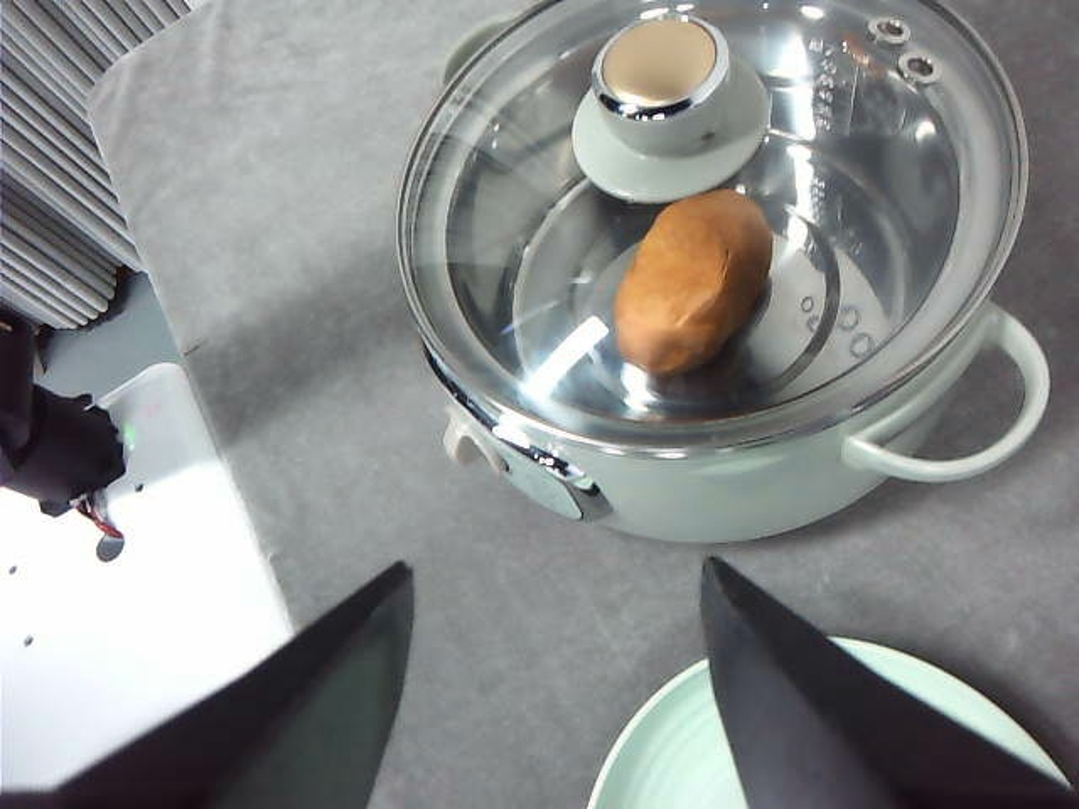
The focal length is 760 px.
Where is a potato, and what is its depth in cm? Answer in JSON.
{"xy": [693, 282], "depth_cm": 32.3}
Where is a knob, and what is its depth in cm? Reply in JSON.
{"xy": [661, 71], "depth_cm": 25.2}
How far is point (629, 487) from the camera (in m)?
0.29
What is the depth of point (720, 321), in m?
0.33
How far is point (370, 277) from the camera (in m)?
0.50
